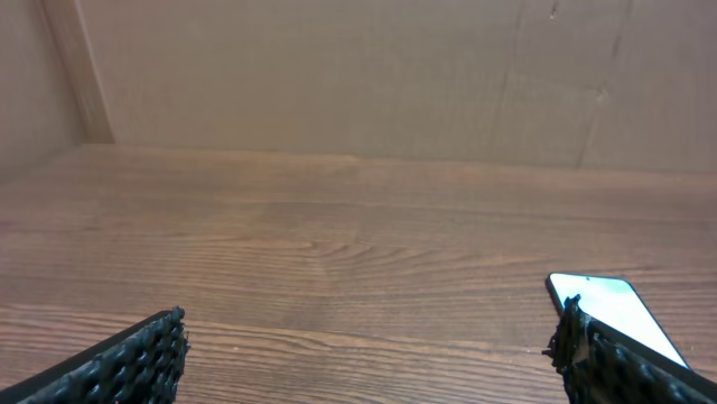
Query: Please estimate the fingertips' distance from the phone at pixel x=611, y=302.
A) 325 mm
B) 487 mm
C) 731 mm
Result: A)
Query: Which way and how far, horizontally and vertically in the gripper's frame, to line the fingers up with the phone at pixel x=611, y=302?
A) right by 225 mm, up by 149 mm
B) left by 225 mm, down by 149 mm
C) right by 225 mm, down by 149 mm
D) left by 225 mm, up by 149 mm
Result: C)
